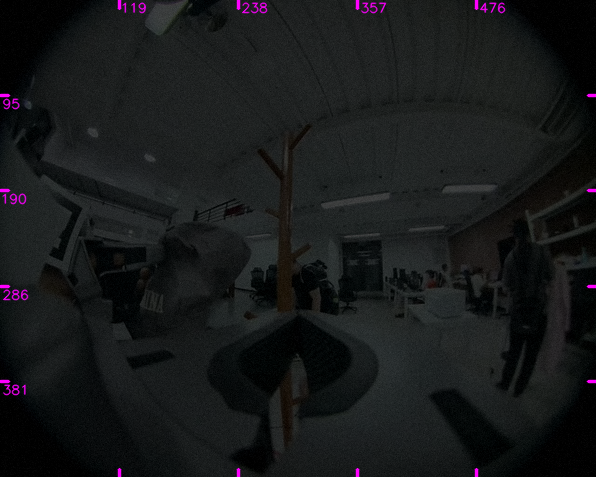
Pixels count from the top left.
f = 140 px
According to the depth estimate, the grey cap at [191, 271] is 0.5 feet from the camera.
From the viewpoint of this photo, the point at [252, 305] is 11.5 feet away.
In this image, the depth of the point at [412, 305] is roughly 5.0 feet.
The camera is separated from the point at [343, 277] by 14.1 feet.
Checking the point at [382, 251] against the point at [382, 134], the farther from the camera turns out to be the point at [382, 251].
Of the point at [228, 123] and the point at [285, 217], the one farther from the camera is the point at [228, 123].
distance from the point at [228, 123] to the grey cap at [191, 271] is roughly 6.2 feet
